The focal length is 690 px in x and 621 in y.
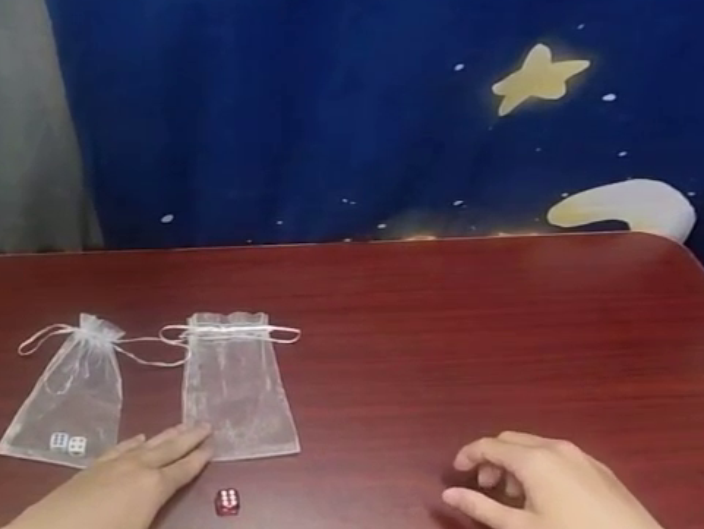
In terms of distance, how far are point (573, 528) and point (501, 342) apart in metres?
0.246

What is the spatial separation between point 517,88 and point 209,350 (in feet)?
1.154

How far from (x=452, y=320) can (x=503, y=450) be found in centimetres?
19.8

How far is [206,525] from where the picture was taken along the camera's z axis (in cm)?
50.0

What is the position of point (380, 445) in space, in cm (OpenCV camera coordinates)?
(2.1, 16.4, 58.8)

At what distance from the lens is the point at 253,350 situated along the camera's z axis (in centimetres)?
60.3

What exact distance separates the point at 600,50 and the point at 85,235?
0.481 m

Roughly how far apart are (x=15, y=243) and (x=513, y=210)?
0.503 m

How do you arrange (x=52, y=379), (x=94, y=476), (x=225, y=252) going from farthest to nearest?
1. (x=225, y=252)
2. (x=52, y=379)
3. (x=94, y=476)

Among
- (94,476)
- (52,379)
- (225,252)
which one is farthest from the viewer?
(225,252)

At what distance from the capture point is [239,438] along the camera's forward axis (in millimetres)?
549

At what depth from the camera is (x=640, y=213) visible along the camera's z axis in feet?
2.592

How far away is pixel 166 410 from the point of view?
59.8 centimetres

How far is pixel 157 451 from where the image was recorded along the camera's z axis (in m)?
0.494

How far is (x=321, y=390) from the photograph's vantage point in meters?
0.614

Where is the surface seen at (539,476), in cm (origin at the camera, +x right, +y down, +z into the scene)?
(11.5, 15.1, 48.5)

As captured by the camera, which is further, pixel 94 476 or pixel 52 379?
pixel 52 379

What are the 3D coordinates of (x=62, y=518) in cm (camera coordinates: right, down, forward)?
(-18.0, 17.9, 40.7)

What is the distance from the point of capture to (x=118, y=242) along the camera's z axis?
674 millimetres

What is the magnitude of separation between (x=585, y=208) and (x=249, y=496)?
1.534 ft

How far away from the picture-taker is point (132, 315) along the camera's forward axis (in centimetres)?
62.1
